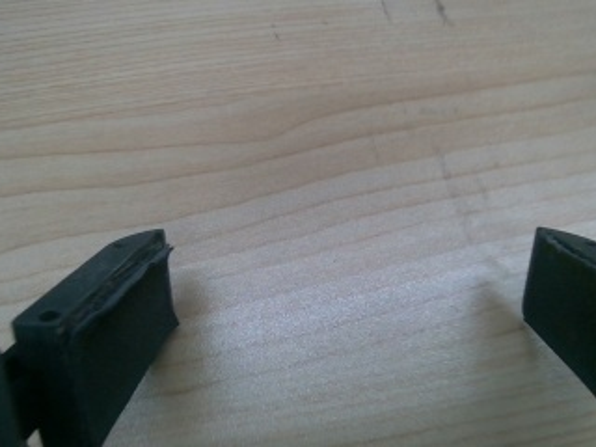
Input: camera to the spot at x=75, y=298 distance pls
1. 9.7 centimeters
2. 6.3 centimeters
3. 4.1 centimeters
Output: 2.
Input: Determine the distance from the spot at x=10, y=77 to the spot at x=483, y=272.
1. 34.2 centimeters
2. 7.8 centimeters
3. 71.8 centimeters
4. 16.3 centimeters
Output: 4.
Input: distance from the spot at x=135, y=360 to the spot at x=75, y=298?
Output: 1.8 centimeters
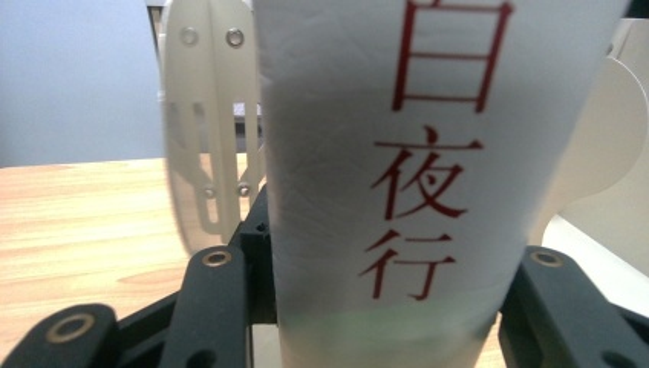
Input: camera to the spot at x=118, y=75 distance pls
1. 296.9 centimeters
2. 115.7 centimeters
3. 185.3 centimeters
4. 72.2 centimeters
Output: 2.
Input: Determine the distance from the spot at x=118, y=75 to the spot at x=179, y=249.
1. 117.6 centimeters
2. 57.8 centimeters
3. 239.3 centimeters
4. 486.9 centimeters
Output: 1.
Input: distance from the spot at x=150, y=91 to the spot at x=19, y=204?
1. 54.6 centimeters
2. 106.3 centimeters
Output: 2.
